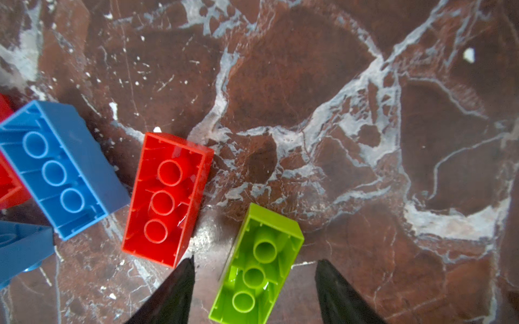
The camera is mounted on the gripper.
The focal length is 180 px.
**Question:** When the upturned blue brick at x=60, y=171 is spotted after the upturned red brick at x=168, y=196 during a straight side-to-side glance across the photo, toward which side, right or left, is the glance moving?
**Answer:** left

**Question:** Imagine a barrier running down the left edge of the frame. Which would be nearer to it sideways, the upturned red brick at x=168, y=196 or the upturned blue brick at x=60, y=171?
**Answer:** the upturned blue brick

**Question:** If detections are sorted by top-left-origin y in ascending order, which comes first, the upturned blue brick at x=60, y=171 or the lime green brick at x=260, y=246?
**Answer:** the upturned blue brick

